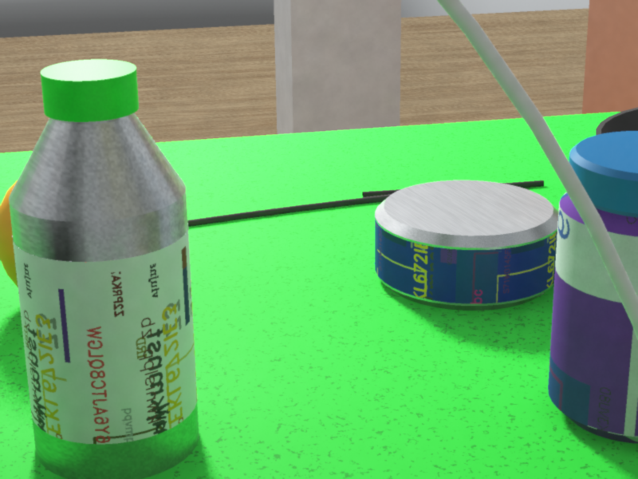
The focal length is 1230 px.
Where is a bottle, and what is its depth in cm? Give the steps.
Position in the image: (104, 283)
Opposite edges: (17, 275), (190, 264)
Span in the image = √((190 − 17)² + (275 − 264)²) = 173 px
Physical span ≈ 5.6 cm
Depth = focal length × physical span / span in the image = 1230 × 5.6 / 173 = 39.8 cm
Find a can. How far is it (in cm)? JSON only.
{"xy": [466, 244], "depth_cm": 52.5}
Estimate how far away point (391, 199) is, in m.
0.572
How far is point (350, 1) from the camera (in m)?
2.779
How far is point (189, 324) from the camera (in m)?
0.416
